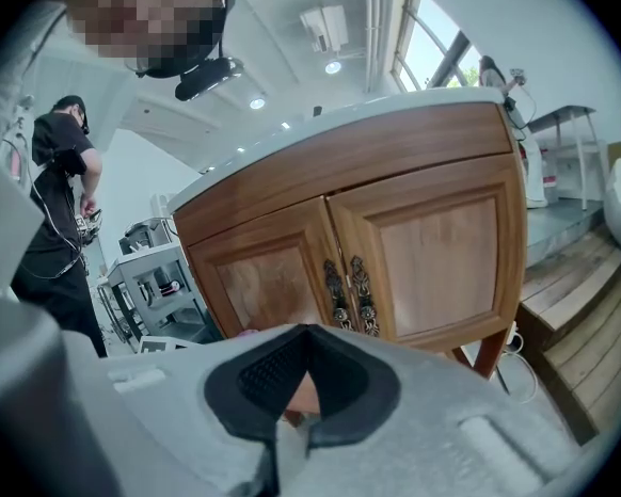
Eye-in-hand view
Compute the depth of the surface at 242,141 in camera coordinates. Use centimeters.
534.1
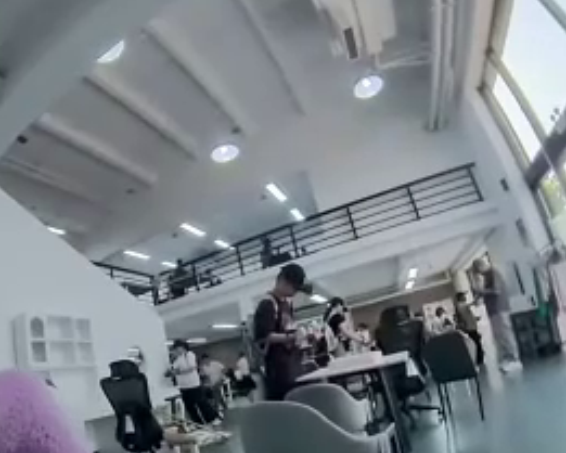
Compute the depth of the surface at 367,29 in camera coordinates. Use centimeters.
493.1
